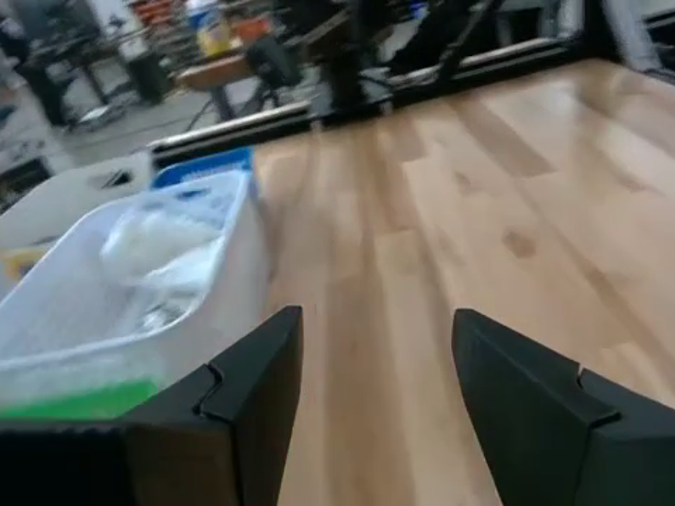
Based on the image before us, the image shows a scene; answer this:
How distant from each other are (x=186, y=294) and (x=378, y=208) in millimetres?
186

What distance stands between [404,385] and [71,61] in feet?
14.93

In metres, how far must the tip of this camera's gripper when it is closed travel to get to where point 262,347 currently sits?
0.04

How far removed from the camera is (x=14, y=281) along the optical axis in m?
0.33

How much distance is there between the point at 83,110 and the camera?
3.96m

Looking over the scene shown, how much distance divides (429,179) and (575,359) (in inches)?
9.50

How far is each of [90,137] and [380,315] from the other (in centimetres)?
413.2

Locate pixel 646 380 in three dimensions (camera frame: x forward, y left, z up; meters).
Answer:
(0.219, -0.151, -0.062)

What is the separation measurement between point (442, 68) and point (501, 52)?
0.296 ft

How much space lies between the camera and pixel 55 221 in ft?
1.77

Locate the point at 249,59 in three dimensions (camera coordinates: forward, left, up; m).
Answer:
(0.513, 0.099, 0.217)

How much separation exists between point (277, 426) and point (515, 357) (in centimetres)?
4.3

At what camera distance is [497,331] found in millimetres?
90

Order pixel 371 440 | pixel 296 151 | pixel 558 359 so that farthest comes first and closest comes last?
pixel 296 151 → pixel 371 440 → pixel 558 359

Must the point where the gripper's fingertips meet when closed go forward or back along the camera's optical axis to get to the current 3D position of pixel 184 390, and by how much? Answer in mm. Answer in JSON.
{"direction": "back", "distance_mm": 42}

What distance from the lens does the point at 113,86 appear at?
4.00 meters

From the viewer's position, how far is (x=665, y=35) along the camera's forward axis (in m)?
0.63

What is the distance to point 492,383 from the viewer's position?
85mm

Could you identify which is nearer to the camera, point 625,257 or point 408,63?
point 625,257

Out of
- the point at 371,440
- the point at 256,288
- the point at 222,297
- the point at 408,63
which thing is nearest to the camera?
the point at 371,440

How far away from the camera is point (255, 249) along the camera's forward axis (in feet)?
1.23

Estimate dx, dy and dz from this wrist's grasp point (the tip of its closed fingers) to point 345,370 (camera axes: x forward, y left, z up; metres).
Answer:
(0.165, 0.006, -0.051)

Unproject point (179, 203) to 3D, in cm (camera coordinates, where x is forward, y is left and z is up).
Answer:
(39.5, 13.7, 4.3)

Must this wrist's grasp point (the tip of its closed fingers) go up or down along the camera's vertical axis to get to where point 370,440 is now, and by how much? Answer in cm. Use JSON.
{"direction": "down", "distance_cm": 7.6}

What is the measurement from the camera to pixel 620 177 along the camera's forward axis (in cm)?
35.9

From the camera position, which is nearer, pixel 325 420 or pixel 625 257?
pixel 325 420

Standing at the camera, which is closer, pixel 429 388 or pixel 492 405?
pixel 492 405
